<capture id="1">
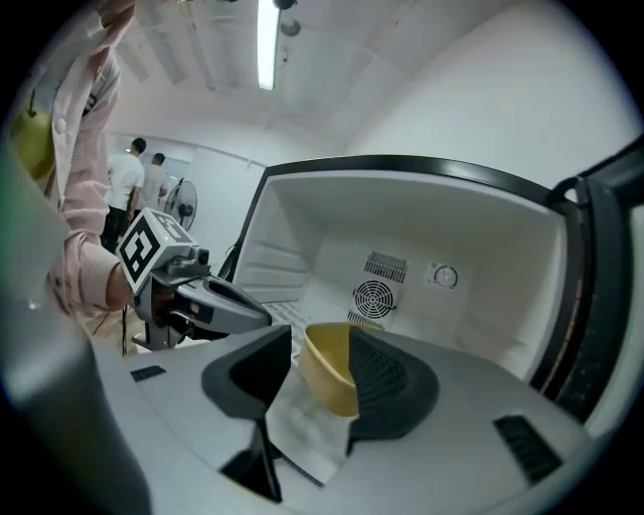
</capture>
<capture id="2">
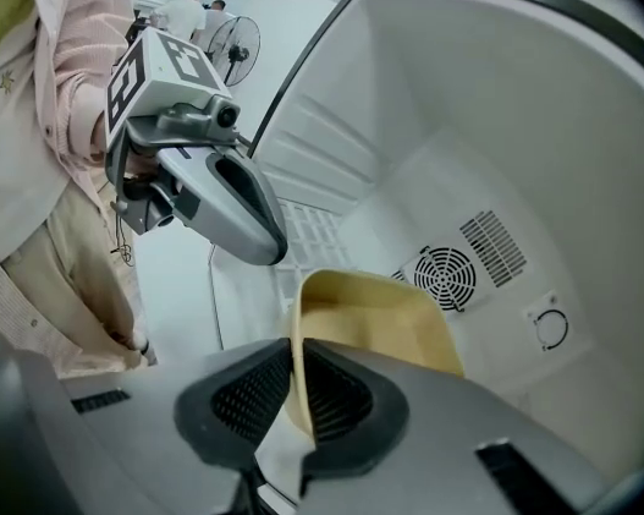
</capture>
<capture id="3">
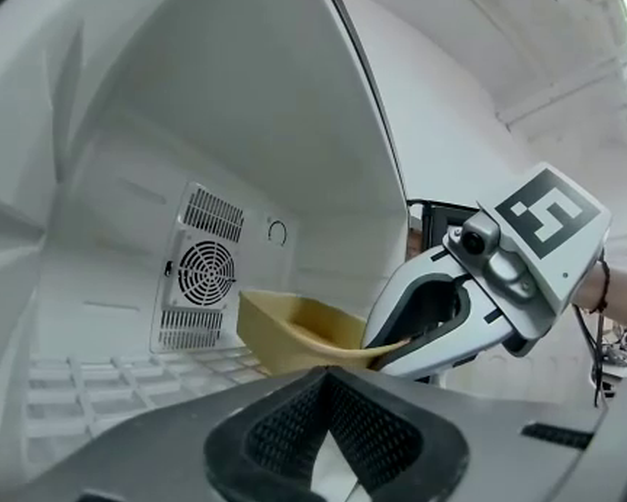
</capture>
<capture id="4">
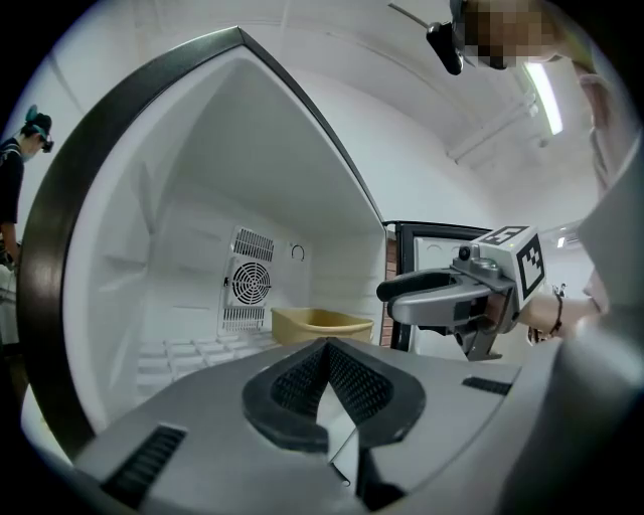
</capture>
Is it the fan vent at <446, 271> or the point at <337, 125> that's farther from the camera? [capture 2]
The fan vent at <446, 271>

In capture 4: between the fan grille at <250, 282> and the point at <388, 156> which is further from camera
The point at <388, 156>

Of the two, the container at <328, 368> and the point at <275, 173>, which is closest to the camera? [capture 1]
The container at <328, 368>

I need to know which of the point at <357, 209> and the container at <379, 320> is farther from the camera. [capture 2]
The point at <357, 209>

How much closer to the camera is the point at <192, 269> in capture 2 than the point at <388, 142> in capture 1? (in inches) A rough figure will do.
31in

